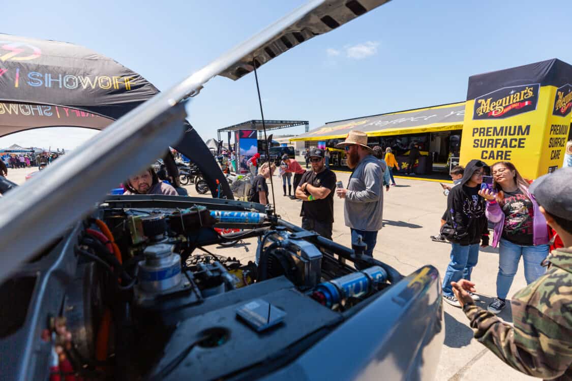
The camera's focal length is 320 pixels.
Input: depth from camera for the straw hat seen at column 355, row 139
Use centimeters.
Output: It's 394.2 cm away.
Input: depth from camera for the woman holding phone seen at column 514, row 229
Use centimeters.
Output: It's 330.0 cm away.
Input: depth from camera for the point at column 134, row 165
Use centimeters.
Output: It's 96.9 cm away.
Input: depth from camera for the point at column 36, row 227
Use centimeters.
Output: It's 85.7 cm away.
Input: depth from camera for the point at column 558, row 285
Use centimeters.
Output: It's 155.8 cm away.
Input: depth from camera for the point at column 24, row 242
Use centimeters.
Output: It's 84.2 cm away.
